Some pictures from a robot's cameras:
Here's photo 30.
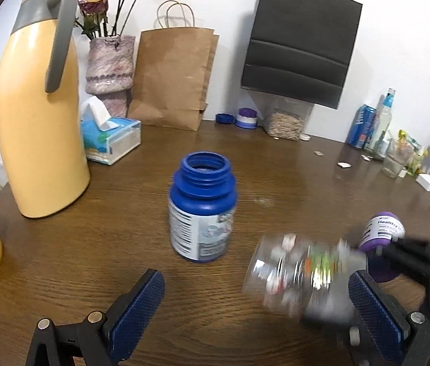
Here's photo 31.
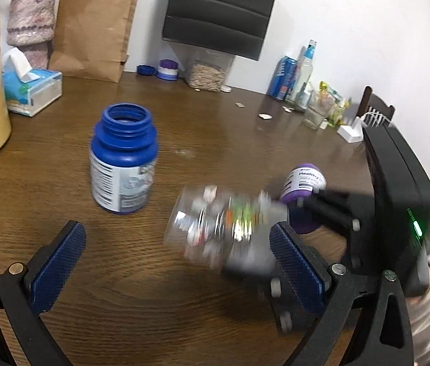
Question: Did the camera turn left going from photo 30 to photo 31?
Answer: No.

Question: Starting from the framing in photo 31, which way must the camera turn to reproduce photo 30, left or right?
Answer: Left.

